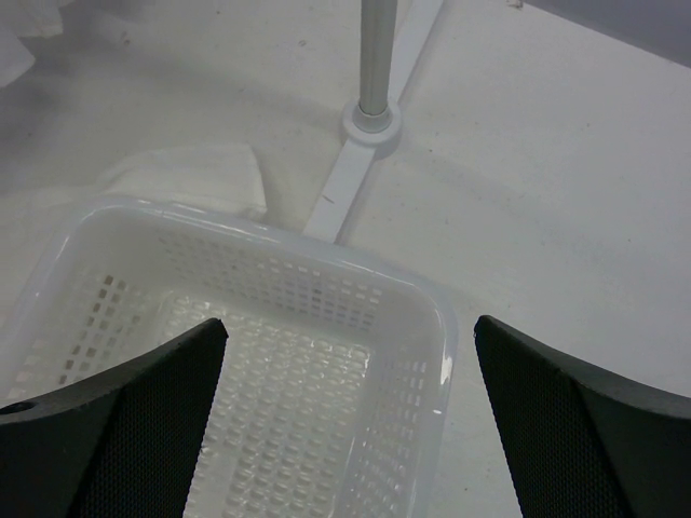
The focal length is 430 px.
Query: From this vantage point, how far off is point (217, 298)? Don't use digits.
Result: thirty-five centimetres
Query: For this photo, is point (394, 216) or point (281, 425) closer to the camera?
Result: point (281, 425)
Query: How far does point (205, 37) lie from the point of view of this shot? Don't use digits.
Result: forty-four centimetres
